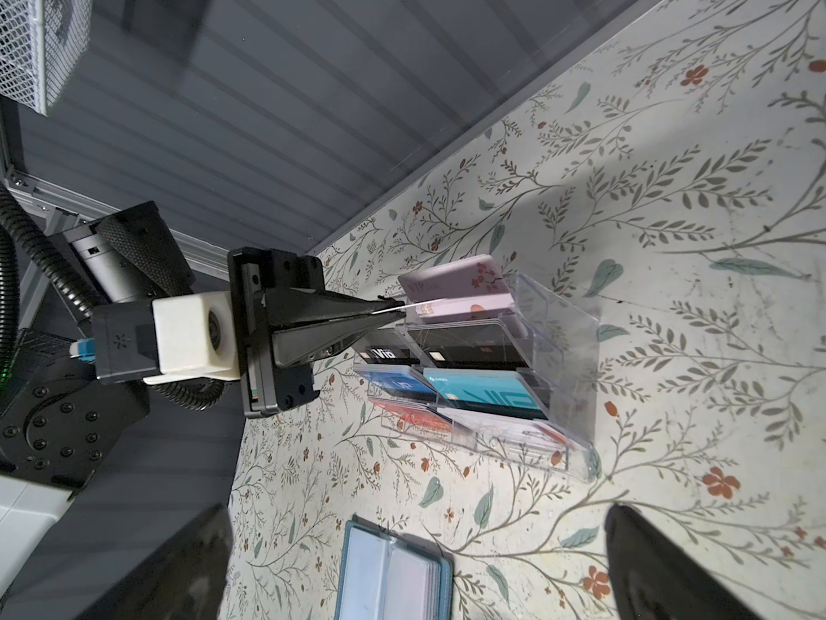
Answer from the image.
claw tip to the pale pink VIP card @ 468,276 distance	0.16 m
